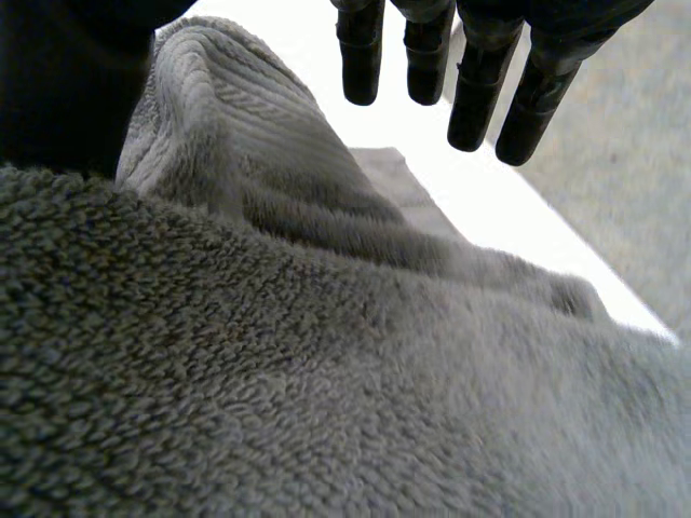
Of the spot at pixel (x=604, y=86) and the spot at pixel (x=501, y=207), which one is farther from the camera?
The spot at pixel (x=604, y=86)

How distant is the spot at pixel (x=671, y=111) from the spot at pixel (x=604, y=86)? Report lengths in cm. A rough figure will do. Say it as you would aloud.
Nine centimetres

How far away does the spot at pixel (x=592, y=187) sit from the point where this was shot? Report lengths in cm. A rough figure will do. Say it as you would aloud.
Fifty-eight centimetres

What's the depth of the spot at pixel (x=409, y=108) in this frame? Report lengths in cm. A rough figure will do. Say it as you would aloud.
Fifty-six centimetres

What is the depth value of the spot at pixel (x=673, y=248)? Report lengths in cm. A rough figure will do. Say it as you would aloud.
Fifty-one centimetres

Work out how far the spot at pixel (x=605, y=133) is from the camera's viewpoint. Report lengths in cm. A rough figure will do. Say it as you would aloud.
Fifty-seven centimetres

